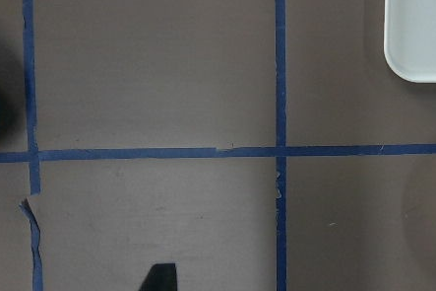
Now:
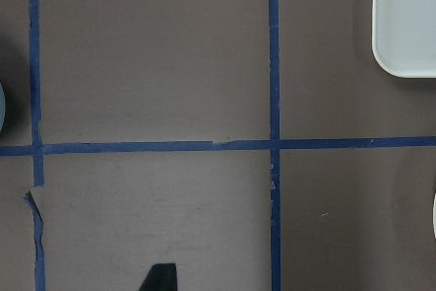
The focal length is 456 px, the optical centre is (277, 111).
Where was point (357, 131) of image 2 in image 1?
[367, 138]
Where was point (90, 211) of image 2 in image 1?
[88, 220]
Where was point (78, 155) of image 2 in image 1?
[76, 162]
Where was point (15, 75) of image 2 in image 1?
[9, 78]
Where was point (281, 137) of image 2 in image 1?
[288, 144]
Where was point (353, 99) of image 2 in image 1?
[363, 104]
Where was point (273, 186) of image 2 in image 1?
[279, 195]
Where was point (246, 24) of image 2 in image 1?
[251, 25]
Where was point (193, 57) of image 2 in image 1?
[195, 60]
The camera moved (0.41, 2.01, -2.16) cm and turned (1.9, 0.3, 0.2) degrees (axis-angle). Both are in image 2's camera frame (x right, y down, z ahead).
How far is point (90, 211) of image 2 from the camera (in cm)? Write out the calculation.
In image 1: (88, 220)
Lens distortion: small
Without the rotation = (88, 220) rotated by (-1.9, -0.3, -0.2) degrees = (84, 237)
Shift in y = 237 - 211 = 26 px
Pixels from centre = 237 - 111 = 126 px
Depth = (focal length * move down - pixels from centre * move ahead) / shift = (456 * 2.01 - 126 * (-2.16)) / 26 = (916.56 - (-272.16)) / 26 = 1188.72 / 26 = 45.7 cm
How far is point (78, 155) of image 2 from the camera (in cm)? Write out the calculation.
In image 1: (76, 162)
Lens distortion: small
Without the rotation = (76, 162) rotated by (-1.9, -0.3, -0.2) degrees = (72, 178)
Shift in y = 178 - 155 = 23 px
Pixels from centre = 178 - 111 = 67 px
Depth = (focal length * move down - pixels from centre * move ahead) / shift = (456 * 2.01 - 67 * (-2.16)) / 23 = (916.56 - (-144.72)) / 23 = 1061.28 / 23 = 46.1 cm
